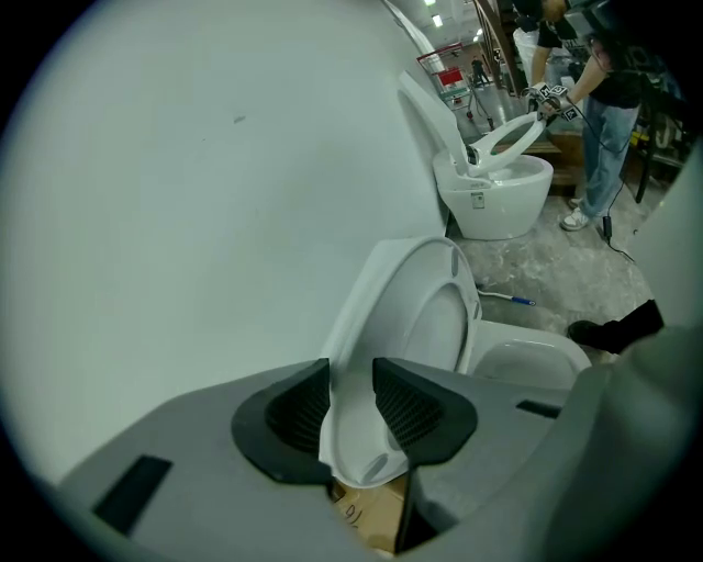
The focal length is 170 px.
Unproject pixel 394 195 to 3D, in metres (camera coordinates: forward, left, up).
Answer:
(0.529, -0.147, 0.295)

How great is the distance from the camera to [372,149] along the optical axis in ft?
1.40

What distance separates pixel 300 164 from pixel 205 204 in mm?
189

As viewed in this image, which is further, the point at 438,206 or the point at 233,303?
the point at 438,206

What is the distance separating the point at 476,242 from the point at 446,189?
1.350 ft

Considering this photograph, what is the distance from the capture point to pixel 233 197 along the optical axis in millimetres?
207

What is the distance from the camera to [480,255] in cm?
84.9

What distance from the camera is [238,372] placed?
0.23 meters

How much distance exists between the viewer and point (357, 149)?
1.250ft

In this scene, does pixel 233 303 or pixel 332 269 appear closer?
pixel 233 303

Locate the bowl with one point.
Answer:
(533, 363)

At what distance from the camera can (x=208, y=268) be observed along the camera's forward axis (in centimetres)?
19.5

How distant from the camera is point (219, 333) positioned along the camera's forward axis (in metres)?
0.21

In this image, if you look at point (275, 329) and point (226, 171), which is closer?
point (226, 171)

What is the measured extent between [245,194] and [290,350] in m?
0.29

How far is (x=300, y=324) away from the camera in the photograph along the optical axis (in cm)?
31.5

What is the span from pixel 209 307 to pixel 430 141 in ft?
4.12

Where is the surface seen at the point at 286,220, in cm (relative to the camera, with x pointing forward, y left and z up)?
(27.6, 11.8, 10.9)
